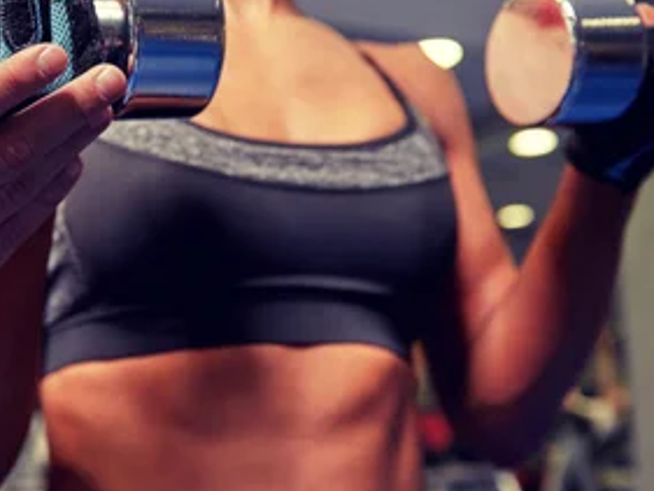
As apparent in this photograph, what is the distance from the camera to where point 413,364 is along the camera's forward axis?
657 mm

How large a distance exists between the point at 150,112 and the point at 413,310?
29cm

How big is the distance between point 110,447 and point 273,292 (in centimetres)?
12

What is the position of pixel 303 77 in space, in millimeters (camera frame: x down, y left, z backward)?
(-105, 15, -661)

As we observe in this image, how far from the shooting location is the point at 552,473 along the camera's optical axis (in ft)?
12.5

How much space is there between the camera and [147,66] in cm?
39

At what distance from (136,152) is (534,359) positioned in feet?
0.90

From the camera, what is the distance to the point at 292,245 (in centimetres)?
57

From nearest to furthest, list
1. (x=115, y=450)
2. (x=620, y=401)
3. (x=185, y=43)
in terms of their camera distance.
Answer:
(x=185, y=43) < (x=115, y=450) < (x=620, y=401)

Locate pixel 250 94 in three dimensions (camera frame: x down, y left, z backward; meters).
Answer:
(-0.09, 0.05, -0.63)

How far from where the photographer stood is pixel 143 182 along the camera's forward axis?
55 cm

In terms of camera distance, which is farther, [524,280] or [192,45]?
[524,280]

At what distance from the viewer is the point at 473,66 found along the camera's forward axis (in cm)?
61

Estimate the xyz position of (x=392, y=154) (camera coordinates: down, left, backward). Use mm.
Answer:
(-53, -37, -627)

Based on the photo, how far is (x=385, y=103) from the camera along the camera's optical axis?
0.67m

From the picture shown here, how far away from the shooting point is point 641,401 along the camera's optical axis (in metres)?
3.31

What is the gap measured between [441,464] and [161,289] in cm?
215

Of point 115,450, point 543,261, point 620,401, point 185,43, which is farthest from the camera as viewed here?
point 620,401

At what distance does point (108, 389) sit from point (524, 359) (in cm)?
26

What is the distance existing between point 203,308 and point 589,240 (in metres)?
0.23

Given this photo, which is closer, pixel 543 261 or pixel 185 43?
pixel 185 43

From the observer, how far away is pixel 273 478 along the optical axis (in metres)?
0.56
